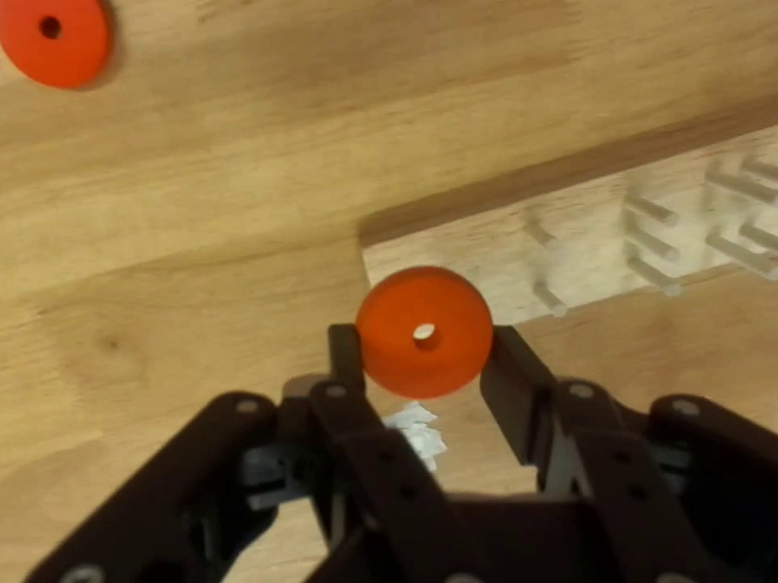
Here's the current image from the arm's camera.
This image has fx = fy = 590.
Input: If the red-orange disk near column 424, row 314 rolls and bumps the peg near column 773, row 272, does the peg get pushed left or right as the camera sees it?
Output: right
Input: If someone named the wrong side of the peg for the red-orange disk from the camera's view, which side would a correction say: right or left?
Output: left
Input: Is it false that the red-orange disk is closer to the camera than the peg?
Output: no
